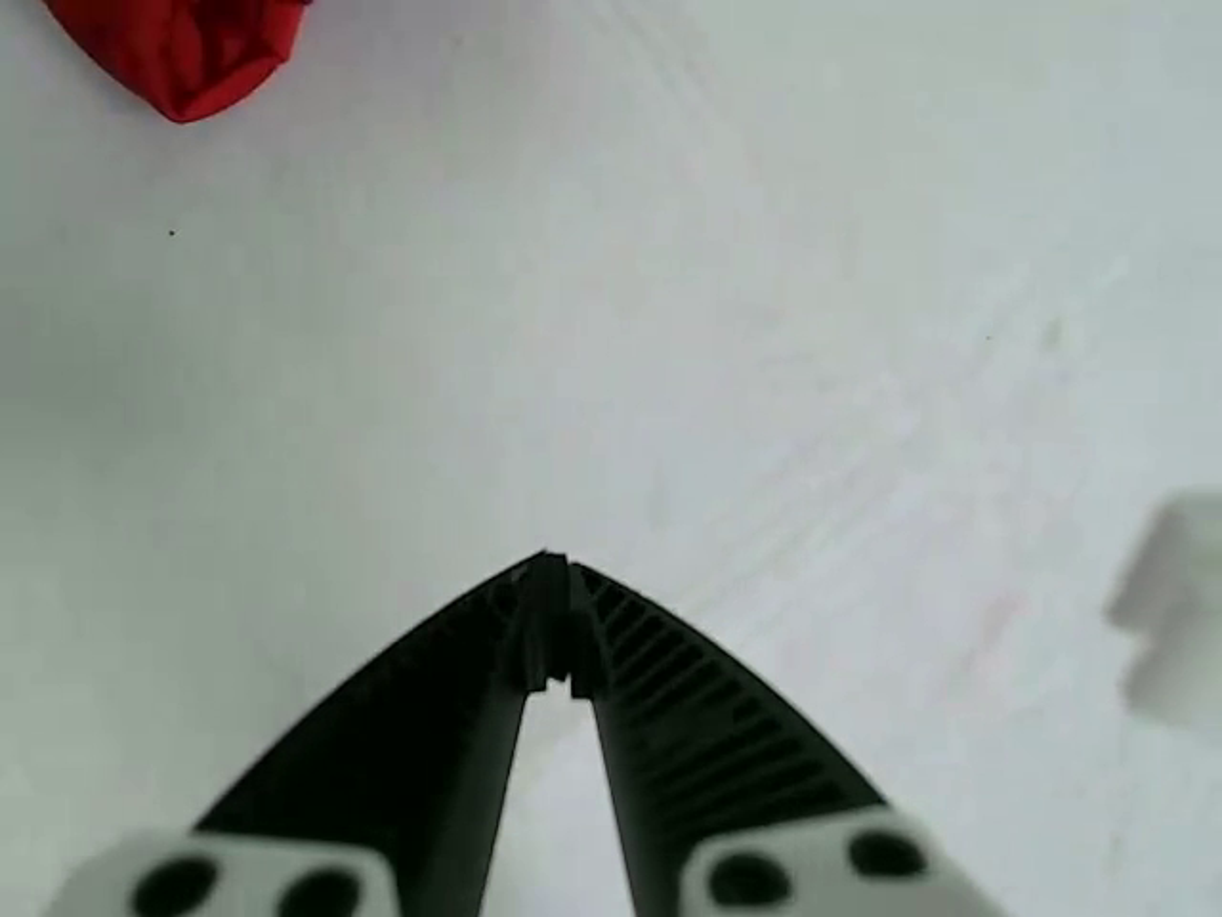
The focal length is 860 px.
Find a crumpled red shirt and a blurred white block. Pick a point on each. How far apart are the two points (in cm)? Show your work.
Crumpled red shirt: pixel (182, 50), depth ≈ 18.8 cm
Blurred white block: pixel (1171, 610), depth ≈ 23.9 cm
Difference across the image ≈ 28.0 cm
Depth difference = 23.9 − 18.8 = 5.1 cm
Straight-line distance = √(difference across the image² + depth difference²) = √(28.0² + 5.1²) = 28.5 cm
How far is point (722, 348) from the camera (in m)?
0.222
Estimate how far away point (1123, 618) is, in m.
0.238
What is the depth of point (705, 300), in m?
0.220
